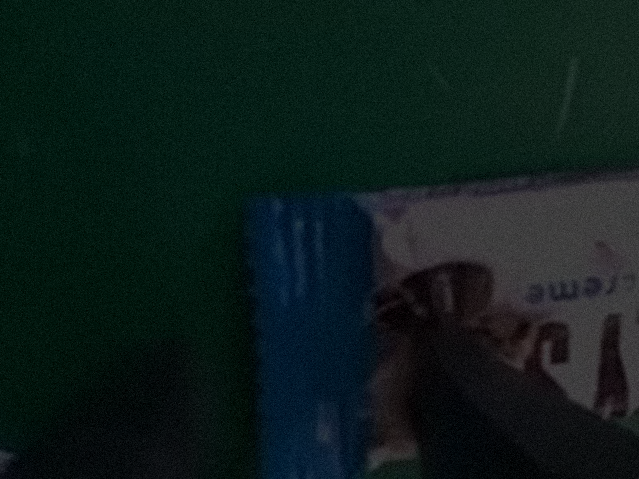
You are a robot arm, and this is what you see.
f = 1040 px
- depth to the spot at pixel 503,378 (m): 0.094
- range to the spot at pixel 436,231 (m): 0.104
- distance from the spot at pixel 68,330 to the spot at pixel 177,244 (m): 0.013
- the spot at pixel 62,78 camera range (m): 0.088
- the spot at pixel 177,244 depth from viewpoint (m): 0.097
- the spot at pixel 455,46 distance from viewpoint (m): 0.103
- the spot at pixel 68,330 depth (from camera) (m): 0.095
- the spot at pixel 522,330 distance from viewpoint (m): 0.110
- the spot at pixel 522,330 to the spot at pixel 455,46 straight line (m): 0.030
